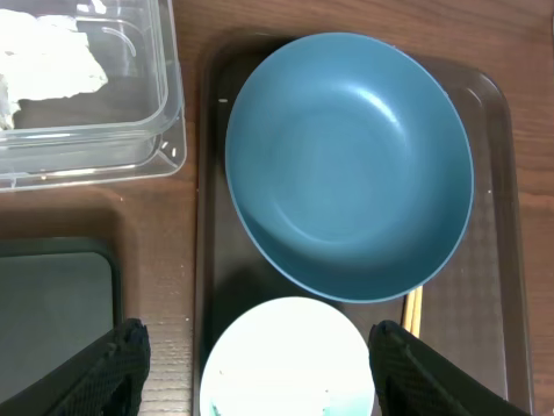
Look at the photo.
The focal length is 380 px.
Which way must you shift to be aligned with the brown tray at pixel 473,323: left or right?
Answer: right
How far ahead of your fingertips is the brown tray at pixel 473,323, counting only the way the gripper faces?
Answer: 190mm
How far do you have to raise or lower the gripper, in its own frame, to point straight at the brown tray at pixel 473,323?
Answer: down: 174mm
